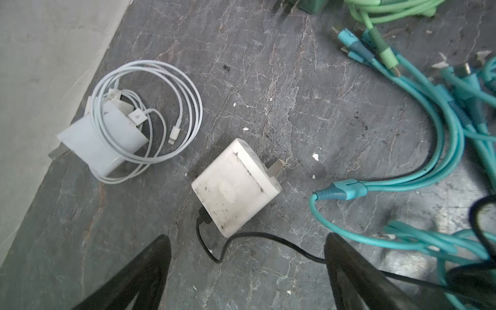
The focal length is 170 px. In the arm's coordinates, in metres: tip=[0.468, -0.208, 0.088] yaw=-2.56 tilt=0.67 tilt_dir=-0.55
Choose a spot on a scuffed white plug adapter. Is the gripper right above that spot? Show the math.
Scuffed white plug adapter: at (235, 187)
Going straight down, the gripper lands at: (270, 216)
Gap right in the image ≈ -0.023 m
Gap up in the image ≈ 0.026 m
Image right, in the arm's axes = (cos(yaw), sin(yaw)) = (cos(-2.56), sin(-2.56)) = (-0.836, -0.549)
Image up, in the arm's axes = (-sin(yaw), cos(yaw)) = (0.549, -0.836)
Move = gap right × image right + gap up × image up = -0.023 × (-0.836, -0.549) + 0.026 × (0.549, -0.836) = (0.034, -0.009) m
Goal = tip + move = (0.468, -0.208) + (0.034, -0.009) = (0.502, -0.217) m
Distance to move = √(0.034² + (-0.009)²) = 0.035 m
Lined up (within 0.02 m)? 0.035 ≥ 0.02, so no
